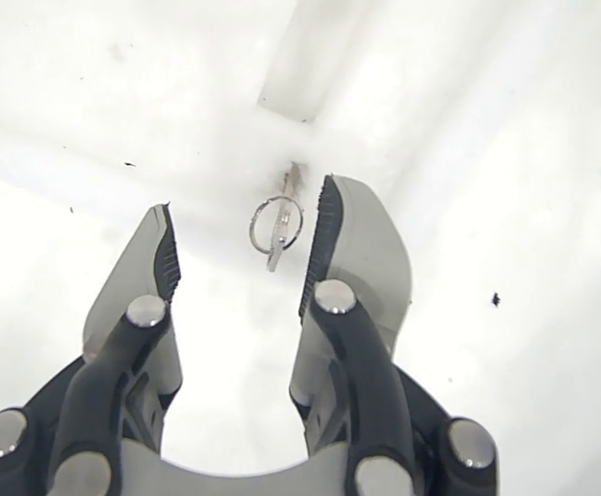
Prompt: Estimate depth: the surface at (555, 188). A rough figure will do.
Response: ~19 centimetres.

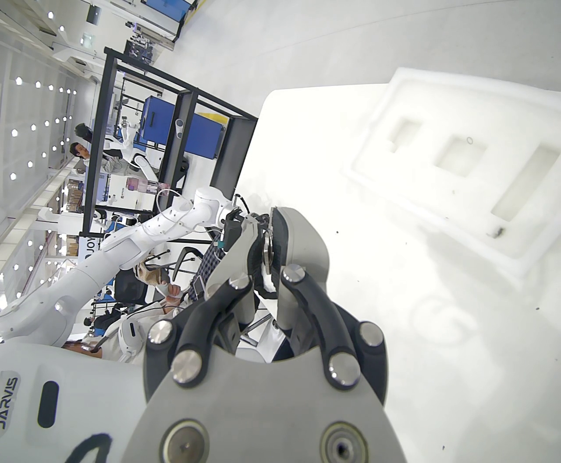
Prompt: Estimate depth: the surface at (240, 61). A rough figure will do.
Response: ~233 centimetres.

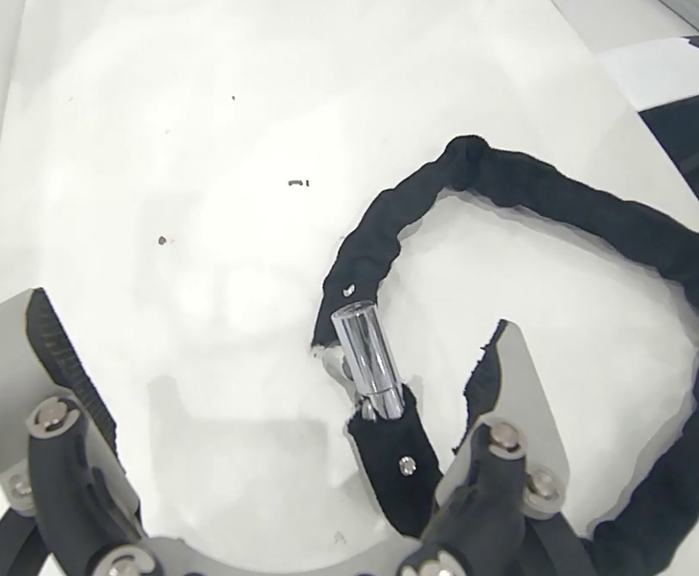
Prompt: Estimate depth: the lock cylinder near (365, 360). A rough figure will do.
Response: ~17 centimetres.

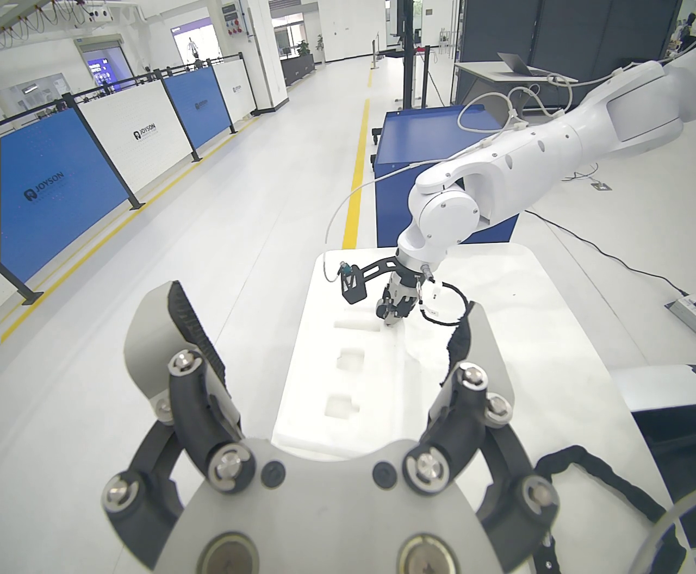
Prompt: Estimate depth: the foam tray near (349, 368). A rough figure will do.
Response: ~49 centimetres.

